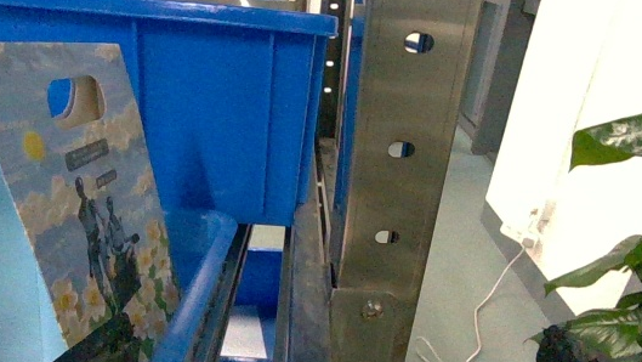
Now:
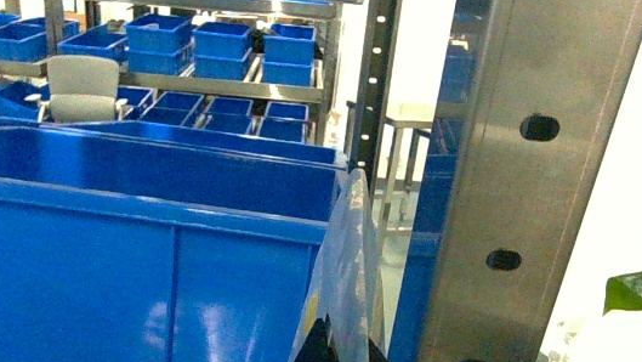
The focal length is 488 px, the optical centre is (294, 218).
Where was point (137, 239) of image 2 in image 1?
[99, 40]
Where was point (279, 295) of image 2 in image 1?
[244, 92]
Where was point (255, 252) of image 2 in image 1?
[217, 46]
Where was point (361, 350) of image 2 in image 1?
on the gripper
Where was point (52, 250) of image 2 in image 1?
hidden
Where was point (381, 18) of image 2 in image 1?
out of view
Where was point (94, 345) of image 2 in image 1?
hidden
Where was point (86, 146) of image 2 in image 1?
hidden
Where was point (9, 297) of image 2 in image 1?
out of view
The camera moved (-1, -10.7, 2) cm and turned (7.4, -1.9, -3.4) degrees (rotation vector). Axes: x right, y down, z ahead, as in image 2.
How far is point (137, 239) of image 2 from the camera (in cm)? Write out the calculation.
In image 1: (99, 40)
Lens distortion: small
Corrected for the turn = (99, 40) rotated by (-7.4, 1.9, 3.4) degrees = (133, 100)
Shift in y = 100 - 239 = -139 px
Pixels from centre = 100 - 218 = -118 px
Depth = (focal length * move down - pixels from centre * move ahead) / shift = (488 * (-10.7) - (-118) * 2) / (-139) = (-5221.6 - (-236)) / (-139) = -4985.6 / (-139) = 35.9 cm
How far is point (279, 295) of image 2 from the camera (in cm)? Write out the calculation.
In image 1: (244, 92)
Lens distortion: small
Corrected for the turn = (244, 92) rotated by (-7.4, 1.9, 3.4) degrees = (267, 155)
Shift in y = 155 - 295 = -140 px
Pixels from centre = 155 - 218 = -63 px
Depth = (focal length * move down - pixels from centre * move ahead) / shift = (488 * (-10.7) - (-63) * 2) / (-140) = (-5221.6 - (-126)) / (-140) = -5095.6 / (-140) = 36.4 cm
